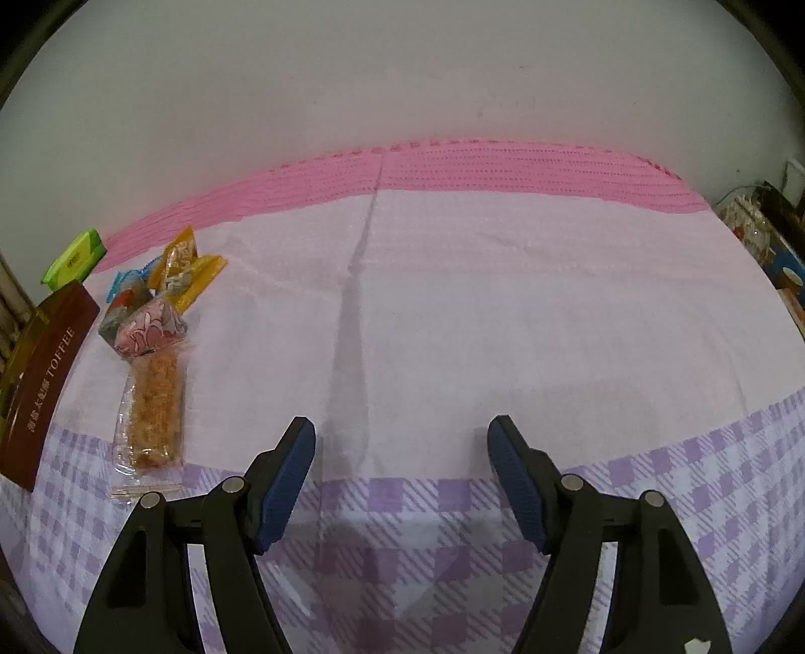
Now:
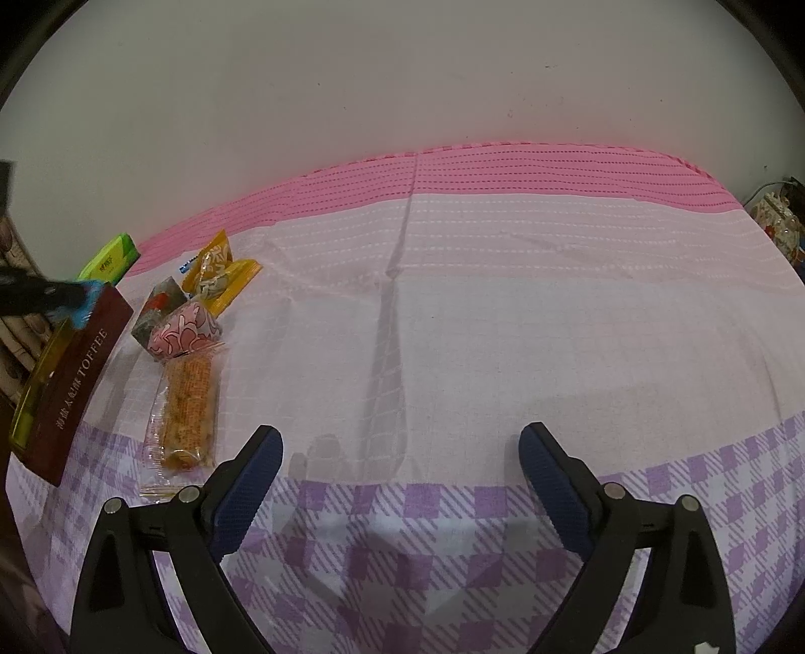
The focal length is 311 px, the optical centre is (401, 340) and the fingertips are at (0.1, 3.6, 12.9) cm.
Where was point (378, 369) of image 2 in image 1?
[339, 365]
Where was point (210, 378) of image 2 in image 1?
[176, 376]
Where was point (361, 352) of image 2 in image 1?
[324, 349]
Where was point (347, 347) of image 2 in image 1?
[309, 344]
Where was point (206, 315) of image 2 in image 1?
[171, 312]
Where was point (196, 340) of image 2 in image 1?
[161, 337]
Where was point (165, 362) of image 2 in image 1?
[132, 360]
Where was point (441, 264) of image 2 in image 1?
[404, 261]
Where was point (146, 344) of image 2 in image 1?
[113, 343]
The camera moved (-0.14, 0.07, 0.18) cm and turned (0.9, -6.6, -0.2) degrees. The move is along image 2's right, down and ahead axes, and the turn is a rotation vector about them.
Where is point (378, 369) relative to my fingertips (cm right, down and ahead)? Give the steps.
In image 1: (339, 365)
Lens distortion: small
Without the rotation = (339, 365) rotated by (-0.9, 6.6, 0.2) degrees = (375, 369)
Disparity in x = 375 - 378 = -3 px, too small to triangulate
Estimated depth: about 14.9 cm
Right of the camera = (x - centre x) * depth / focal length = (378 - 401) * 14.9 / 311 = -1.1 cm
Down from the camera = (y - centre y) * depth / focal length = (369 - 340) * 14.9 / 311 = 1.4 cm
From the fingertips = (right, down, depth) - fingertips = (-1.1, 1.4, 14.9) - (0.1, 3.6, 12.9) = (-1.2, -2.2, 2.0) cm
Between the fingers? no
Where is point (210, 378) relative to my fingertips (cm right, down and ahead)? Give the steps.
In image 1: (176, 376)
Lens distortion: too large to triangulate
Estimated depth: about 15.6 cm
Right of the camera: about -11.2 cm
Down from the camera: about 2.2 cm
From the fingertips = (right, down, depth) - fingertips = (-11.2, 2.2, 15.6) - (0.1, 3.6, 12.9) = (-11.3, -1.4, 2.7) cm
Between the fingers? no
